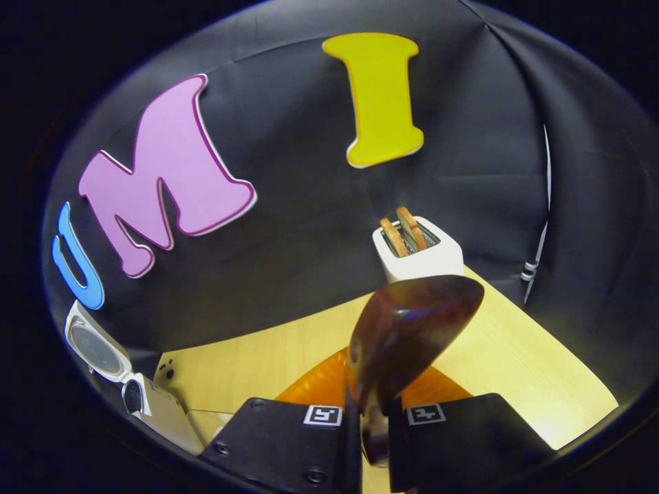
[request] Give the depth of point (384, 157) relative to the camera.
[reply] 35 centimetres
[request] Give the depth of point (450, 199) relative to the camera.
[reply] 41 centimetres
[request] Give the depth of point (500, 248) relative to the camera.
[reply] 43 centimetres
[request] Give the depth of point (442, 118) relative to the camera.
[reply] 31 centimetres
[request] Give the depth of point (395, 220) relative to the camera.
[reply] 44 centimetres
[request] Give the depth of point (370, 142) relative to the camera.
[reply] 33 centimetres
